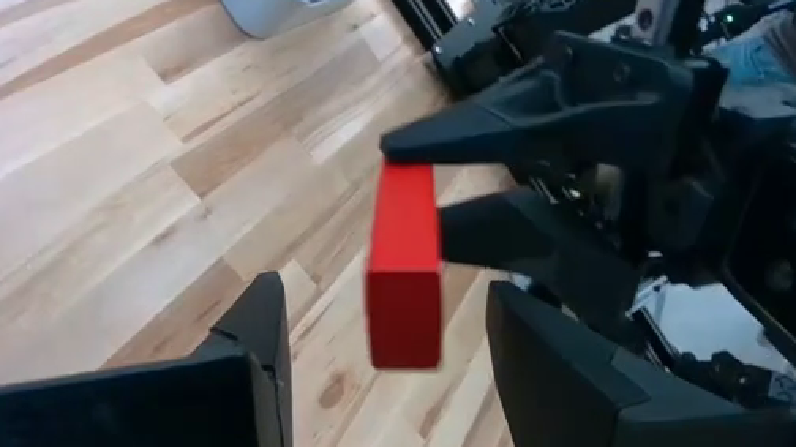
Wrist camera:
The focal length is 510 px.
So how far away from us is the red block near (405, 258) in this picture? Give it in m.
0.133
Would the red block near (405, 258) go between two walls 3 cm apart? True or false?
True
